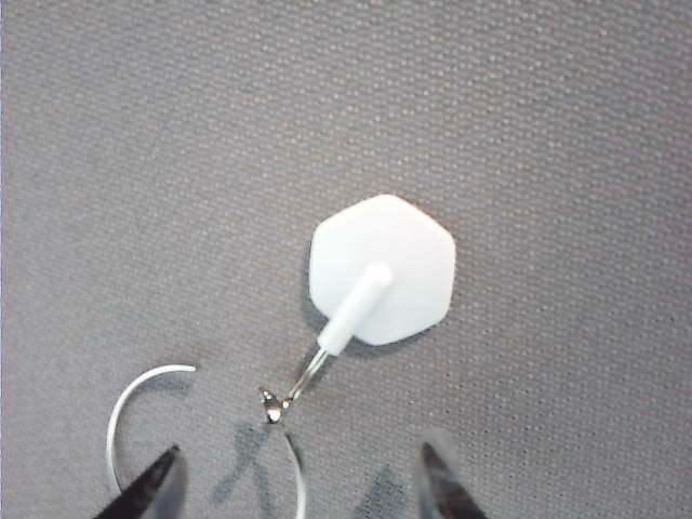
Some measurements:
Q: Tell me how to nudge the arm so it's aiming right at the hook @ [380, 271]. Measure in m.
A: right by 0.014 m and up by 0.028 m
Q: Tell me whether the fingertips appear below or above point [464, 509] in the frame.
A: above
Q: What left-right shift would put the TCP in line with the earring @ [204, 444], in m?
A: left by 0.026 m
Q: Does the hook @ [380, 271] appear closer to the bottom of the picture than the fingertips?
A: no
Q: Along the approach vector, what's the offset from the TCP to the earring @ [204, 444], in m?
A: 0.013 m
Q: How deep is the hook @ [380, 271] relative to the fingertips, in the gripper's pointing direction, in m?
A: 0.020 m
